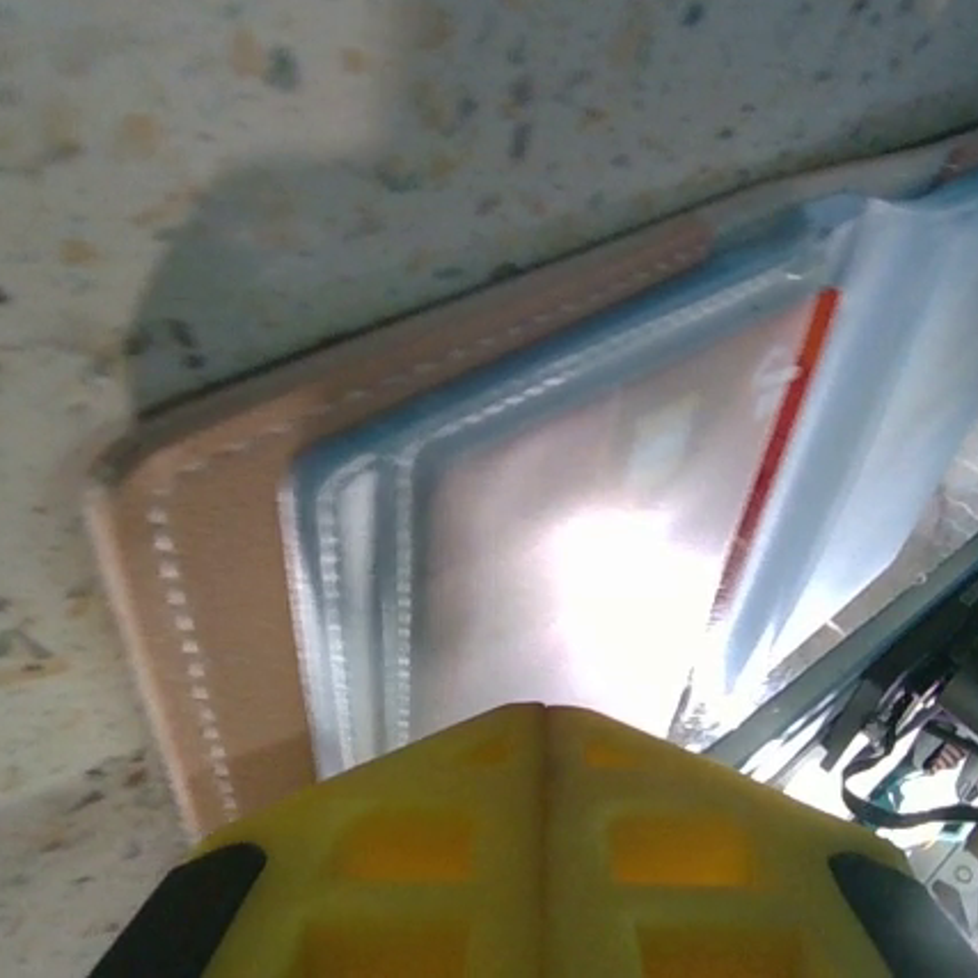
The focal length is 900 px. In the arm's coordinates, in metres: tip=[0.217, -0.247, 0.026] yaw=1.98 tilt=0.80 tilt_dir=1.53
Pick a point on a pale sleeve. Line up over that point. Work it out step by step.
Pale sleeve: pixel (921, 360)
Where the gripper would land: (488, 697)
Offset right in the image ~ 0.082 m
Offset up in the image ~ 0.001 m
Image right, in the arm's axes = (cos(yaw), sin(yaw)) = (cos(1.98), sin(1.98)) = (-0.398, 0.917)
Image up, in the arm's axes = (-sin(yaw), cos(yaw)) = (-0.917, -0.398)
Move = offset right * image right + offset up * image up = 0.082 * (-0.398, 0.917) + 0.001 * (-0.917, -0.398) = (-0.034, 0.075) m
New position = tip + move = (0.217, -0.247) + (-0.034, 0.075) = (0.183, -0.172) m
Distance to move = sqrt((-0.034)**2 + 0.075**2) = 0.082 m
Lined up before moving (within 0.02 m)? 0.082 >= 0.02, so no
